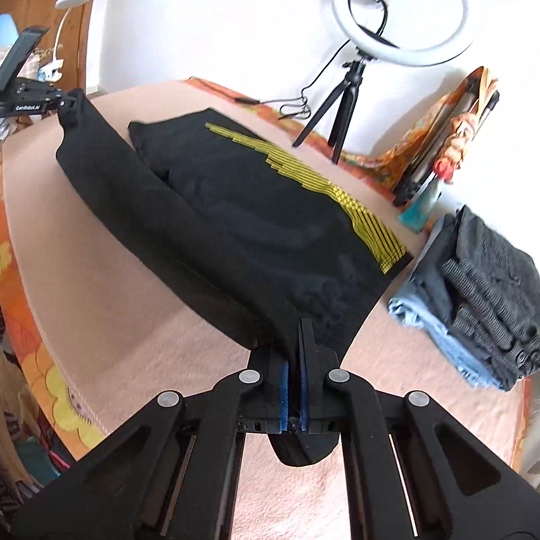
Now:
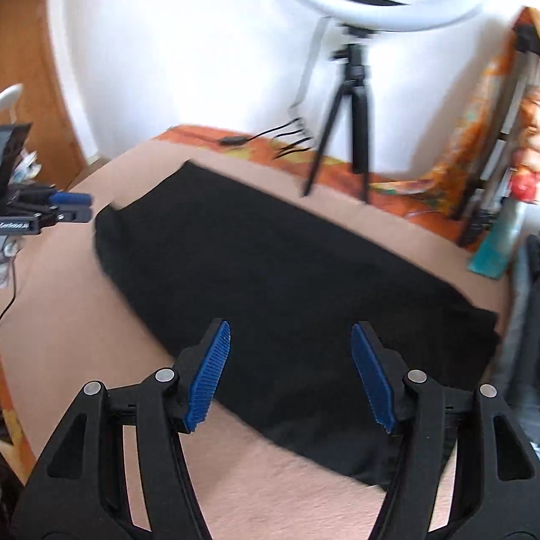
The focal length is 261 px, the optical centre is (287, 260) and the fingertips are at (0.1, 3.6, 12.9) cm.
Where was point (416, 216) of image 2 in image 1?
[368, 181]
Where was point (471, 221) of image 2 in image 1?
[404, 189]
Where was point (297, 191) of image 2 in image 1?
[290, 143]
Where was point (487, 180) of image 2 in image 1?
[420, 165]
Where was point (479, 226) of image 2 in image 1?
[409, 193]
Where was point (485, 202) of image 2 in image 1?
[416, 178]
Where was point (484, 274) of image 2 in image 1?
[408, 226]
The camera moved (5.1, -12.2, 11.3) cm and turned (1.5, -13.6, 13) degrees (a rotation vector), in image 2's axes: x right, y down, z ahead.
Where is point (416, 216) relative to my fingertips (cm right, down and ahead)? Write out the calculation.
In image 1: (368, 181)
Lens distortion: too large to triangulate
Estimated depth ≈ 31.5 cm
Right of the camera ≈ 17.1 cm
Down from the camera ≈ -5.8 cm
From the fingertips = (right, down, depth) − fingertips = (17.1, -5.8, 31.5) − (0.1, 3.6, 12.9) = (17.0, -9.4, 18.6) cm
Between the fingers? no
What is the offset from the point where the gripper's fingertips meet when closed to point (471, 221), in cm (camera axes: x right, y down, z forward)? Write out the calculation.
In image 1: (404, 189)
Lens distortion: too large to triangulate
Estimated depth ≈ 24.6 cm
Right of the camera ≈ 21.3 cm
Down from the camera ≈ -4.5 cm
From the fingertips = (right, down, depth) − fingertips = (21.3, -4.5, 24.6) − (0.1, 3.6, 12.9) = (21.2, -8.1, 11.7) cm
Between the fingers? no
